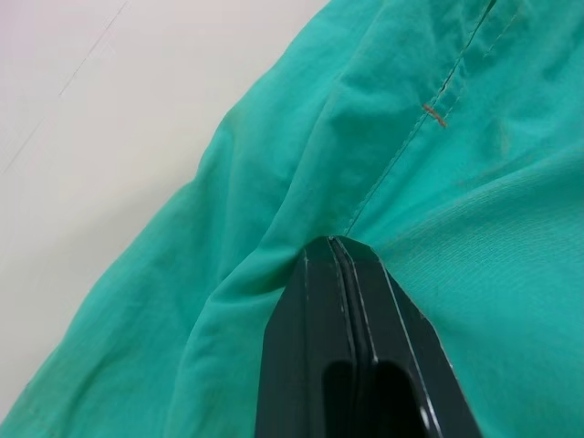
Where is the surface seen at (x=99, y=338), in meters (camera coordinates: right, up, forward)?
(-0.045, -0.028, 0.083)

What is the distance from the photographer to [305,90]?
0.100 m

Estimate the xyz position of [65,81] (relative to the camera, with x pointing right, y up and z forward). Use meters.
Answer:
(-0.105, 0.064, 0.166)

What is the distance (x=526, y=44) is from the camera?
0.100m

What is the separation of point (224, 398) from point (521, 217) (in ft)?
0.269

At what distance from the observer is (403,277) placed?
88 millimetres

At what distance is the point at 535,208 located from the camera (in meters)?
0.087

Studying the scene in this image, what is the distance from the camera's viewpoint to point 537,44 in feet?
0.329

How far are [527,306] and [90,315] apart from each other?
0.335 ft

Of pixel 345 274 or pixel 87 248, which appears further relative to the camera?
pixel 87 248

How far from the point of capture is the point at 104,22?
0.591 ft

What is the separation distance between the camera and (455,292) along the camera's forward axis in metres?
0.085

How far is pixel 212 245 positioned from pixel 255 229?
0.013m

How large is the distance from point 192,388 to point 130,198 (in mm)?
57

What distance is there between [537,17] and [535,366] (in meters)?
0.094

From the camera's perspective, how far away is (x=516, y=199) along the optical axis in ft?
0.286

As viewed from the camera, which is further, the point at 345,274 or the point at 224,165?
the point at 224,165

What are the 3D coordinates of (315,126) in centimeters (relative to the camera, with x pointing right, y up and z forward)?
(0.6, 2.3, 9.0)

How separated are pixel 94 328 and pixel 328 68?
9.1 cm

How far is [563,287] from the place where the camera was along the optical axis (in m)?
0.082
